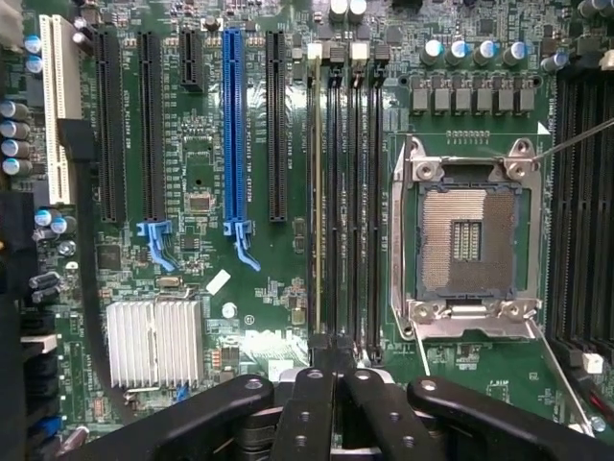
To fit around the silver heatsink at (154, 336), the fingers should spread 4.5 cm.
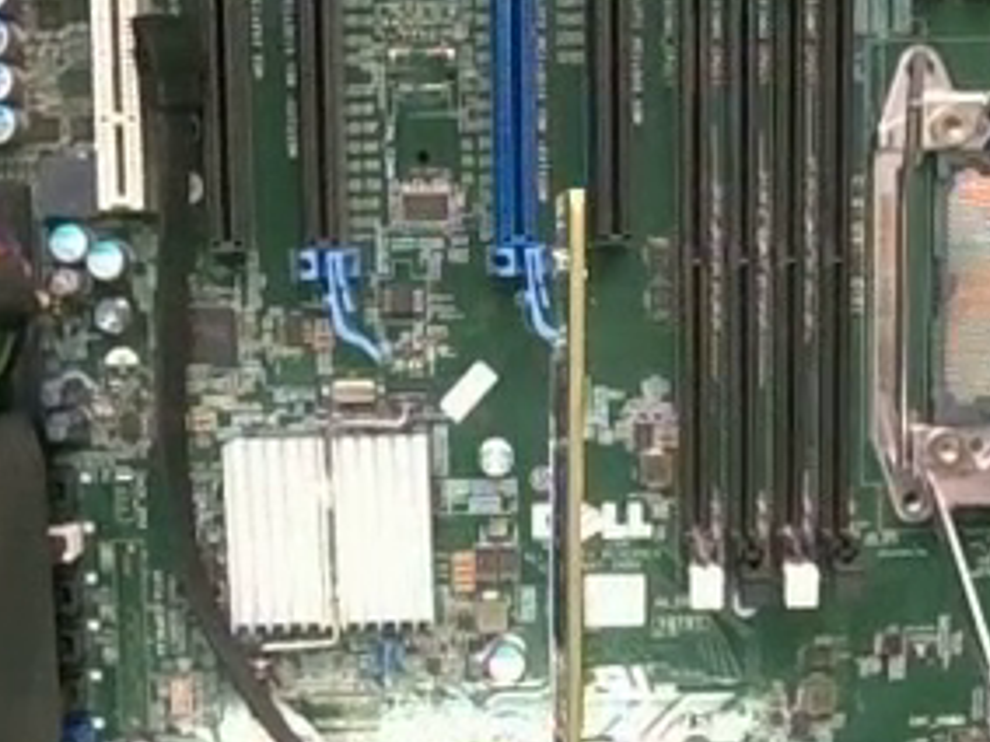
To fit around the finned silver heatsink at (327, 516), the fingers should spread 4.3 cm.
